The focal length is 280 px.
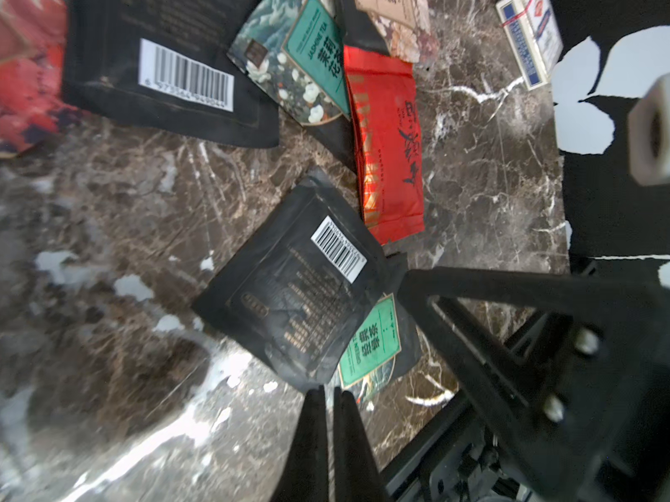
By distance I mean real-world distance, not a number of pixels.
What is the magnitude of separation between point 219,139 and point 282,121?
34 millimetres

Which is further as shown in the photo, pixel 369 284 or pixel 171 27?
pixel 369 284

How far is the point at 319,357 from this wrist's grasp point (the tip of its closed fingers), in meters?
0.06

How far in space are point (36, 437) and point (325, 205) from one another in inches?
5.45

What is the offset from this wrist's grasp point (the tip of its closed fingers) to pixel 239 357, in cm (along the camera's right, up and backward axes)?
(-4.6, 0.1, -3.9)

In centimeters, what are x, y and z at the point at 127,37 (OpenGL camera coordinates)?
(-7.7, 7.5, -10.3)

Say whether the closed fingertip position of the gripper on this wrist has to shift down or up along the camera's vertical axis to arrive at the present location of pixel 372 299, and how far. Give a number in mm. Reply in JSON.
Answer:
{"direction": "up", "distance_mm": 21}

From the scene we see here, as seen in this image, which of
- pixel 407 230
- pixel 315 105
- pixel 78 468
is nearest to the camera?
pixel 78 468

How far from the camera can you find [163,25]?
11.0 centimetres

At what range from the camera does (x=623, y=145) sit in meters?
0.35

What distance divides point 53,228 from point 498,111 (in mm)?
318

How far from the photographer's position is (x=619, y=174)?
36.5 centimetres

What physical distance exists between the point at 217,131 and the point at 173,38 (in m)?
0.04

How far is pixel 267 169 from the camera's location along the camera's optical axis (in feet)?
0.46

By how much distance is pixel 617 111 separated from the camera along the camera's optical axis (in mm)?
349

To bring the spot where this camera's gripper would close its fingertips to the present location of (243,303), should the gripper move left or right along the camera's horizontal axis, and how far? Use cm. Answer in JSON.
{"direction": "left", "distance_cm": 4.3}

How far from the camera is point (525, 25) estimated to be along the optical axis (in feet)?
0.82

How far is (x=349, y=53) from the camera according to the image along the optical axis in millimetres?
149

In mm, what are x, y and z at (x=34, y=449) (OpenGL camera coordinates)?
(-102, -63, -98)

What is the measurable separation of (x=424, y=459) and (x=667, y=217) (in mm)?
418

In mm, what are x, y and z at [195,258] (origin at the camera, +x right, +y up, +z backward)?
(-61, -3, -123)

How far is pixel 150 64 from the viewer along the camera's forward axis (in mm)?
108

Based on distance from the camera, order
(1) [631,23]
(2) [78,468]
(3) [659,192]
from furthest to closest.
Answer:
(3) [659,192] → (1) [631,23] → (2) [78,468]

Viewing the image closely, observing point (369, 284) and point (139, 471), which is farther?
point (369, 284)

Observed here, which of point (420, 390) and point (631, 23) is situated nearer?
point (420, 390)

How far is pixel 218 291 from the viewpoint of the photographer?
0.13 m

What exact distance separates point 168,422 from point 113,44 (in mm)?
139
